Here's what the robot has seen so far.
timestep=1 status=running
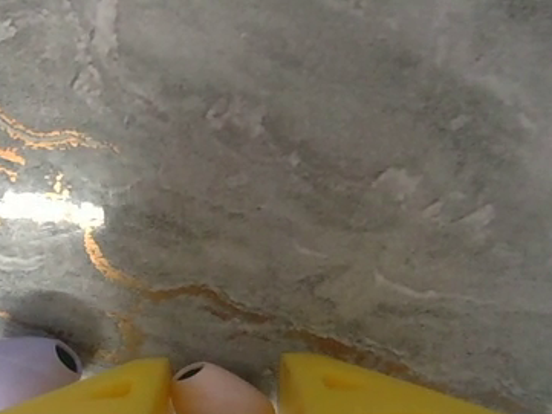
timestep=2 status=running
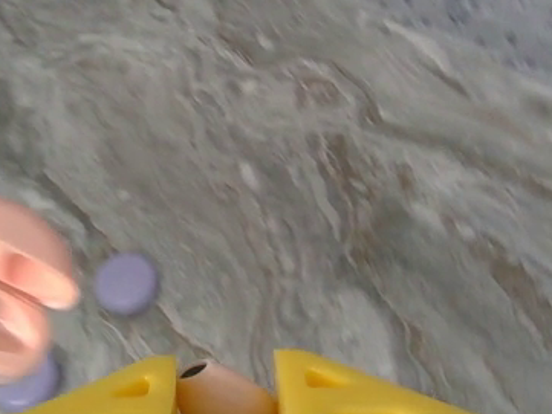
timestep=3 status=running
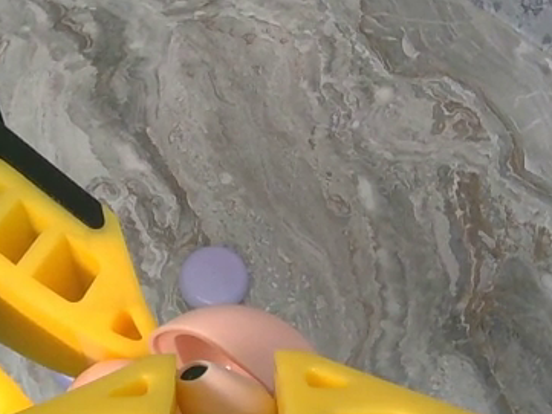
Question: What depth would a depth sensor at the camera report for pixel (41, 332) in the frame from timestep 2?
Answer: 16.1 centimeters

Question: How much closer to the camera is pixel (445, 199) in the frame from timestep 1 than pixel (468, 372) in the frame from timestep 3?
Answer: 34.6 centimeters

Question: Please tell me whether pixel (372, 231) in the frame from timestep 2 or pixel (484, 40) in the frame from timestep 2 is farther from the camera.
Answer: pixel (484, 40) in the frame from timestep 2

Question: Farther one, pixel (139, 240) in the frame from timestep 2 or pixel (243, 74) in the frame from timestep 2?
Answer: pixel (243, 74) in the frame from timestep 2

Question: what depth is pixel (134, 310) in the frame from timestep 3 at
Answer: 11.6 centimeters

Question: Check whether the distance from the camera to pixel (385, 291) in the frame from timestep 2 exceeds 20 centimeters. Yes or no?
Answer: yes

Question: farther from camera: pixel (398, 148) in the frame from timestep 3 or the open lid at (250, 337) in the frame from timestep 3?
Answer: pixel (398, 148) in the frame from timestep 3

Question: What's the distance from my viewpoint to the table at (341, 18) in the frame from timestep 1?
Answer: 7.0 centimeters

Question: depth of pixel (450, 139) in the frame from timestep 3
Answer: 53.0 centimeters

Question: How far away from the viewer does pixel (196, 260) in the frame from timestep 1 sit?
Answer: 8.7 centimeters

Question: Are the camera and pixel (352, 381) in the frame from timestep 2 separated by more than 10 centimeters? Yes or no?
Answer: no

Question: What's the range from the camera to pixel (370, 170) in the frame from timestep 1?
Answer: 7.9 centimeters

